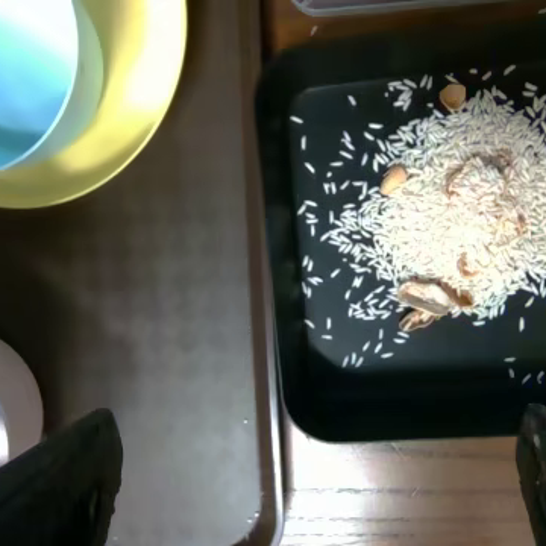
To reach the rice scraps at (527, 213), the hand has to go right.
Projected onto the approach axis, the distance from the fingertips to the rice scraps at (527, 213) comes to 16.8 cm.
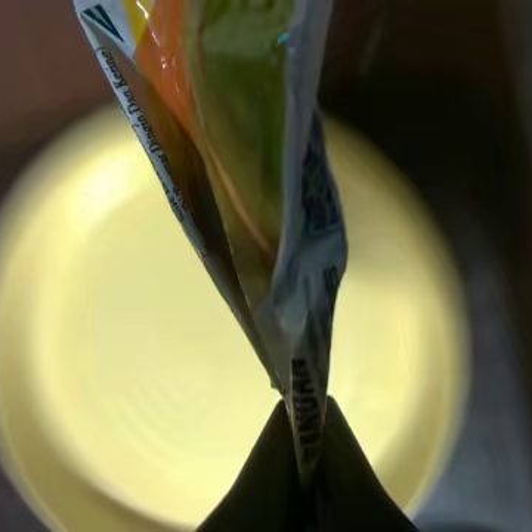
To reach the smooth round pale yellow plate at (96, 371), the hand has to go left.
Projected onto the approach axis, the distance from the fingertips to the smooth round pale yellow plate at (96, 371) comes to 8.5 cm.
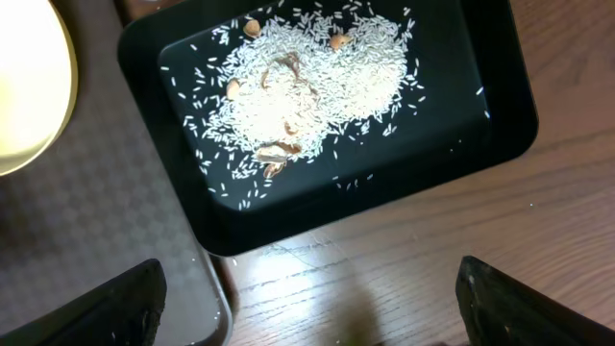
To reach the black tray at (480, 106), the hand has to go right.
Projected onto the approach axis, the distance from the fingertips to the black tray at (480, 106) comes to 18.9 cm.
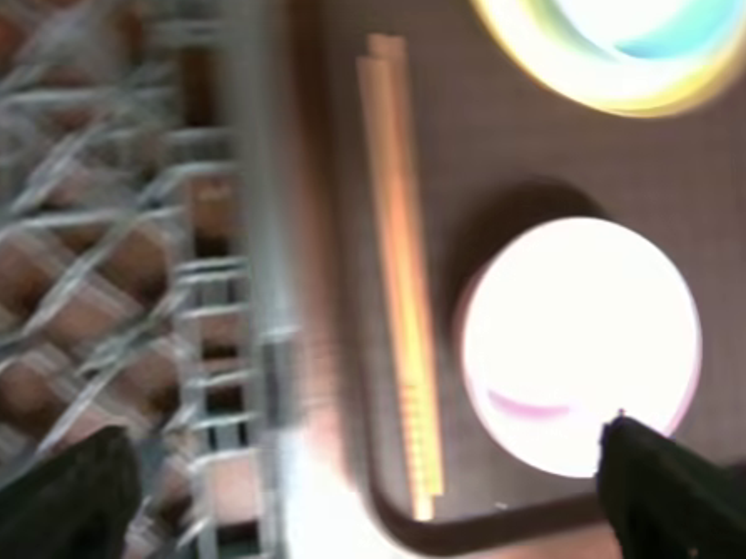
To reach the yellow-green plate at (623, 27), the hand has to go right.
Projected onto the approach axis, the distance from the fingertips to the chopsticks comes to 18.1 cm.
